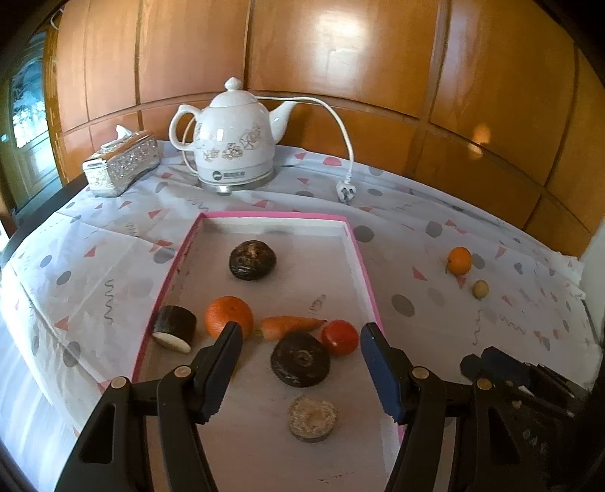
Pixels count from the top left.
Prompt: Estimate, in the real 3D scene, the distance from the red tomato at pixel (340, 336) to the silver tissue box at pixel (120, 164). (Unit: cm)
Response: 51.4

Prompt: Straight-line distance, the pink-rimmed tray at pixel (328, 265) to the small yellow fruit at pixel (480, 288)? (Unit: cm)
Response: 22.2

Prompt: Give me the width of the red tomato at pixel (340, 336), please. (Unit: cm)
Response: 2.8

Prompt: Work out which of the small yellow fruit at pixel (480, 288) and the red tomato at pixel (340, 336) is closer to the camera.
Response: red tomato

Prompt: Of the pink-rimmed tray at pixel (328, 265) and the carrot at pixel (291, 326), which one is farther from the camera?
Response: pink-rimmed tray

